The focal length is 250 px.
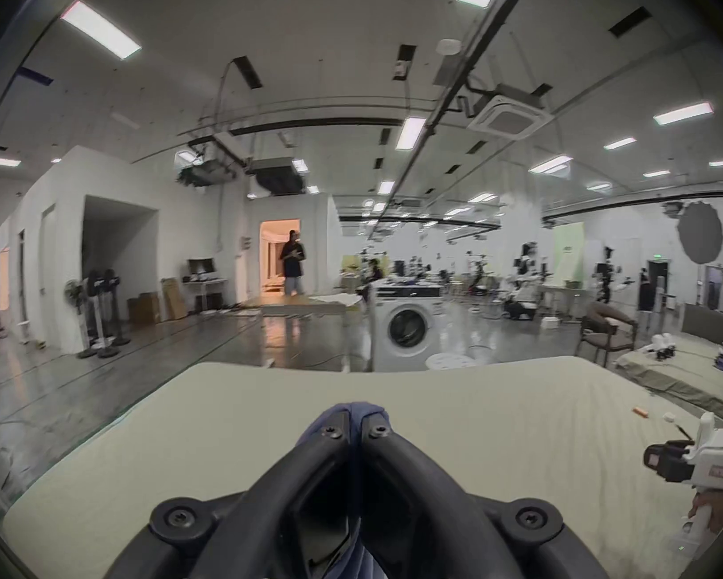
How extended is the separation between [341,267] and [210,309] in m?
4.199

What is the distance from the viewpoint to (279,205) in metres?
6.774

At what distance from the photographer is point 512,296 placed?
4713 millimetres

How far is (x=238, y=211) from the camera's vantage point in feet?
19.969

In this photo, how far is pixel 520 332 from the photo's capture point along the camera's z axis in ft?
11.983

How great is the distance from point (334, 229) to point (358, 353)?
562.1 cm

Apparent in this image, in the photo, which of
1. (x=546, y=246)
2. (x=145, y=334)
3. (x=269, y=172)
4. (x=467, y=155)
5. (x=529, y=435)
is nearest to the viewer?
(x=529, y=435)

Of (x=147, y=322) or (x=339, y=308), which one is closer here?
(x=339, y=308)

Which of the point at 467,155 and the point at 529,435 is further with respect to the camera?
the point at 467,155

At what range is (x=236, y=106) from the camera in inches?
190.16

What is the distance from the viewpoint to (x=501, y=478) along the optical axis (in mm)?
395

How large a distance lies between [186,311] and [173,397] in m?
5.525

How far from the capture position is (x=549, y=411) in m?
0.609

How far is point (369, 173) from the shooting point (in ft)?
29.139

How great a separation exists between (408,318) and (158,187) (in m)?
5.493

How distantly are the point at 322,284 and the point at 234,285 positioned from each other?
8.037 ft

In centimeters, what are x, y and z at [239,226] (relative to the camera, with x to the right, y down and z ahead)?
(-329.5, -173.3, 617.3)

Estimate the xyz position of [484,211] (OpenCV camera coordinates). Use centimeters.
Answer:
(459.8, -295.8, 847.9)

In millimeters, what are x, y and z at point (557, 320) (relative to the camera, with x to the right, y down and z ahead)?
(3635, 515, 3719)

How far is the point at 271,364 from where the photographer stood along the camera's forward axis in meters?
2.432

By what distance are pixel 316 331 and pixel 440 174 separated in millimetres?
7798

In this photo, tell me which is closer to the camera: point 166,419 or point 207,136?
point 166,419

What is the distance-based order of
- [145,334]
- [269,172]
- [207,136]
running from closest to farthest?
[145,334] < [207,136] < [269,172]
